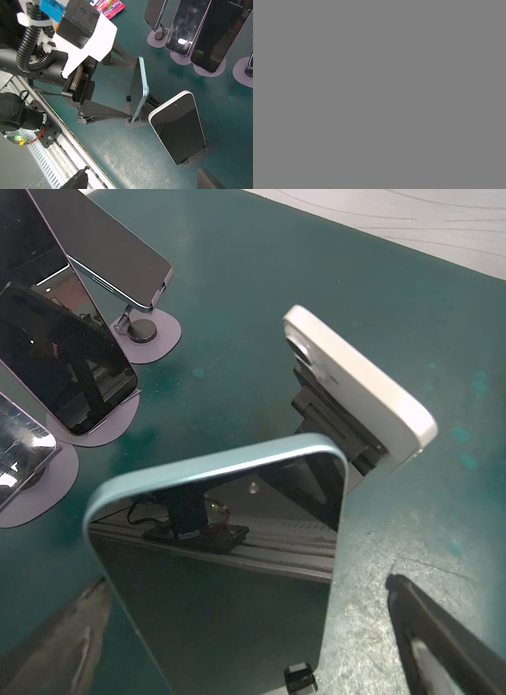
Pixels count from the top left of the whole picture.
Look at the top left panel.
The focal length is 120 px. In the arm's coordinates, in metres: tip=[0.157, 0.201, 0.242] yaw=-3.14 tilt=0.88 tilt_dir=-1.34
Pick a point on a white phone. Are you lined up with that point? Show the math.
White phone: pixel (179, 128)
Where the gripper would land if lowered vertically: (165, 163)
Gap right in the image ≈ 0.035 m
Gap up in the image ≈ 0.053 m
Image right, in the arm's axes = (cos(yaw), sin(yaw)) = (cos(-3.14), sin(-3.14)) = (-1.000, -0.002)
Image up, in the arm's axes = (-sin(yaw), cos(yaw)) = (0.002, -1.000)
Move = gap right × image right + gap up × image up = 0.035 × (-1.000, -0.002) + 0.053 × (0.002, -1.000) = (-0.035, -0.053) m
New position = tip + move = (0.157, 0.201) + (-0.035, -0.053) = (0.122, 0.148) m
Length of the move = √((-0.035)² + (-0.053)²) = 0.064 m
Lined up (within 0.02 m)? 0.064 ≥ 0.02, so no
